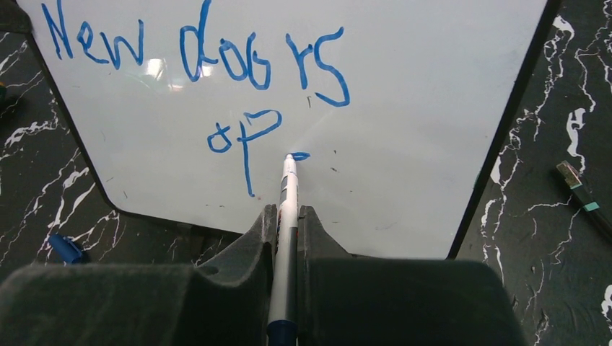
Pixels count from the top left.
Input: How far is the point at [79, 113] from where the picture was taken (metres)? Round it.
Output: 0.23 metres.
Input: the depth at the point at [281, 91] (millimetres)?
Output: 184 millimetres.
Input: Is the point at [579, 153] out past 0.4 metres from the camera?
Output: No.
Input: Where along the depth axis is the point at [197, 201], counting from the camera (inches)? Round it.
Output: 10 inches.
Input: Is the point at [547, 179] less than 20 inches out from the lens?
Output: Yes.
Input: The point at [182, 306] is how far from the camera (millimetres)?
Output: 34 millimetres.
